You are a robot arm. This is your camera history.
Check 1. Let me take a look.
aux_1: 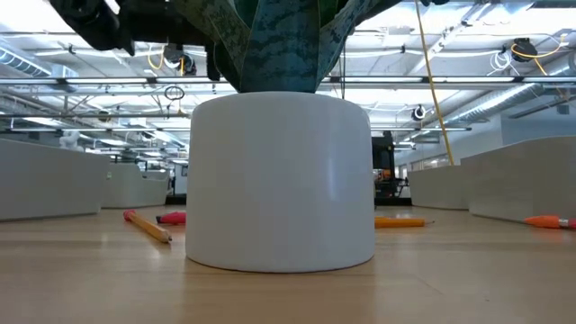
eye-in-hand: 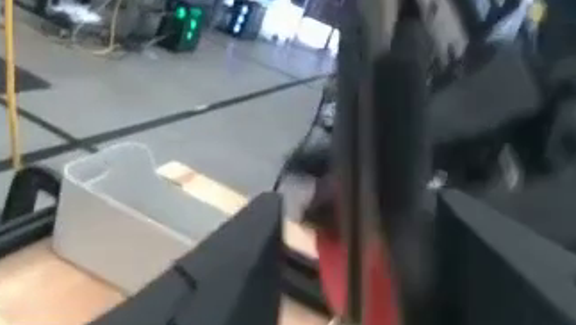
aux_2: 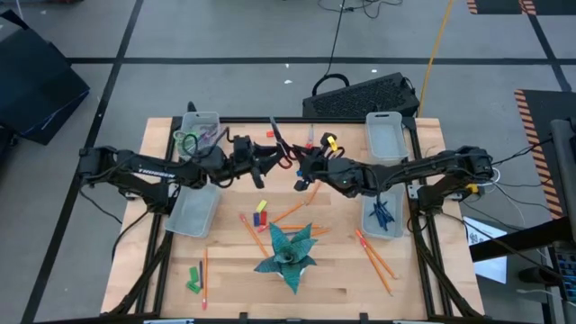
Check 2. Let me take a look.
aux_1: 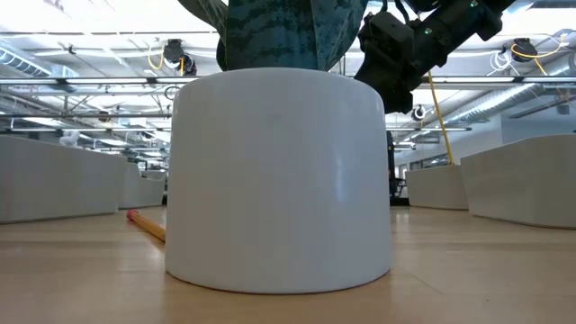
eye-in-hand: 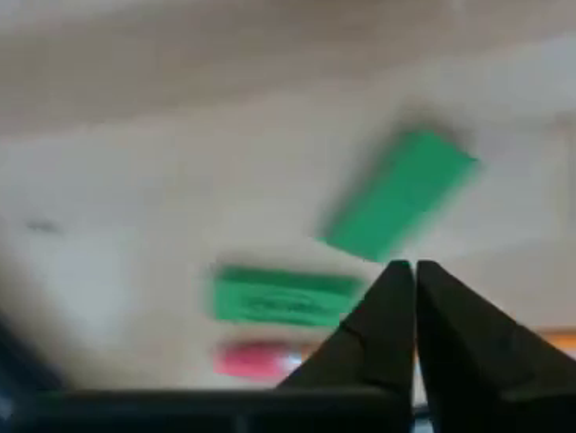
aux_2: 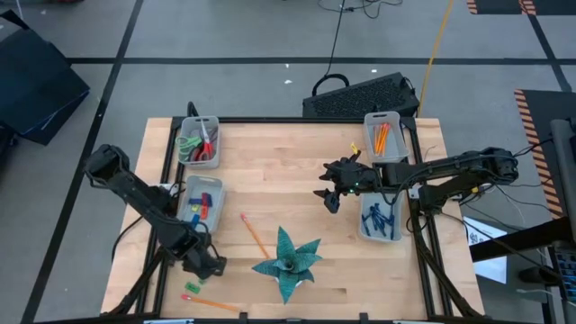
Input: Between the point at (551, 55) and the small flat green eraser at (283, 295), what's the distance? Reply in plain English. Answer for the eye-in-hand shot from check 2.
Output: Straight line: 110 mm.
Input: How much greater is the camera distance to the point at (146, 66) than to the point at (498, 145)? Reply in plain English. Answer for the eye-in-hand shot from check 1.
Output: Just about 4037 mm.
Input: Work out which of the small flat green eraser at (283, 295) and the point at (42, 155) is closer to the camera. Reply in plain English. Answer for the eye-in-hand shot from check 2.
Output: I'd say the point at (42, 155).
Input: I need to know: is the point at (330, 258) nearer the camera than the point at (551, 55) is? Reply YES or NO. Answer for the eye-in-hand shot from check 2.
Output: NO
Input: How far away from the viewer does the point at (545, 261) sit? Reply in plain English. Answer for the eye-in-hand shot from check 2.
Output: That's 168 mm.
